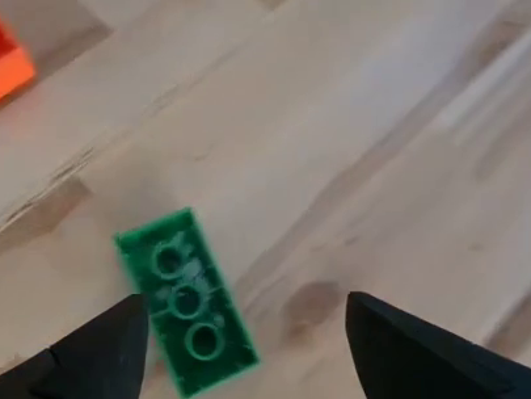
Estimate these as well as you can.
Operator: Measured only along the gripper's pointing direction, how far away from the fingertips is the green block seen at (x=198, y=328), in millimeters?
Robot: 36 millimeters.
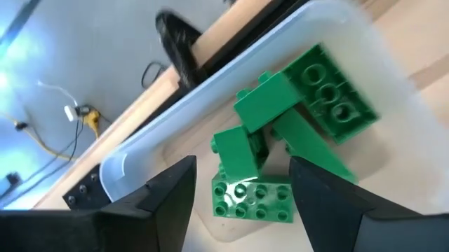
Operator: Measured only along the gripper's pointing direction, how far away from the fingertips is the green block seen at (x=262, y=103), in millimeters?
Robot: 23 millimeters.
